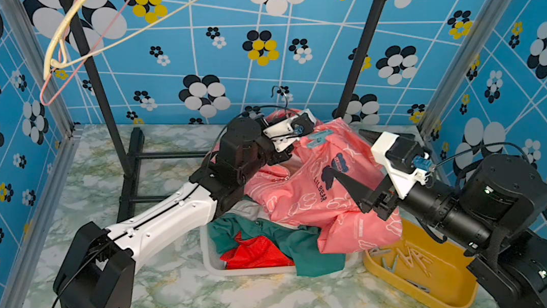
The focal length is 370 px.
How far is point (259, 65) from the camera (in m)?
1.09
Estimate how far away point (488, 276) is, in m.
0.41
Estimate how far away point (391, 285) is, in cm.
89.1
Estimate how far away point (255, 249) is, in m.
0.84
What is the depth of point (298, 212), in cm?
71.0
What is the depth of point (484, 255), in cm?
42.0
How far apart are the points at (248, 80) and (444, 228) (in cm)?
78.1
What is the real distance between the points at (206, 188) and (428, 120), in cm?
93.6
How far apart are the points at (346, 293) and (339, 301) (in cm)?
2.8
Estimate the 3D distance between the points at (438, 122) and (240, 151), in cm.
89.4
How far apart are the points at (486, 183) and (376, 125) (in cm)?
89.8
